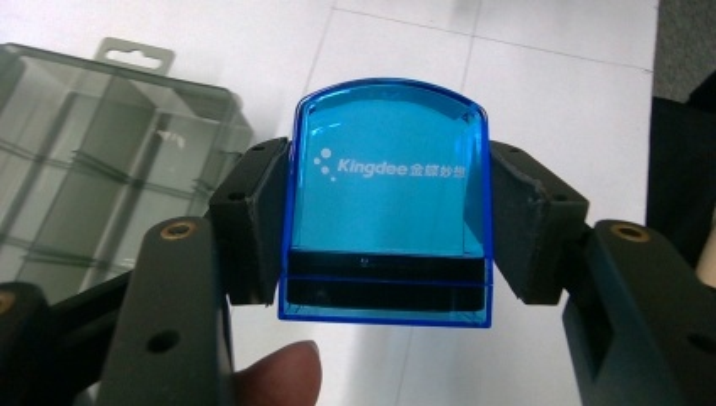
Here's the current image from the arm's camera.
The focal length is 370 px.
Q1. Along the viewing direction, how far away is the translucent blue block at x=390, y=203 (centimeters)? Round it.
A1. 9 centimeters

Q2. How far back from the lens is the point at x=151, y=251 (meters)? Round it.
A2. 0.07 meters

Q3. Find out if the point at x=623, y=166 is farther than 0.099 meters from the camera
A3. yes

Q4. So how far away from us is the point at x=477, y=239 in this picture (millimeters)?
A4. 86 millimeters

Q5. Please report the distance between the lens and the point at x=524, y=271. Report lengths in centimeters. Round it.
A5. 8 centimeters

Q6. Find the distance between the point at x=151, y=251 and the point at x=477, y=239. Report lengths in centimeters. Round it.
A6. 7 centimeters

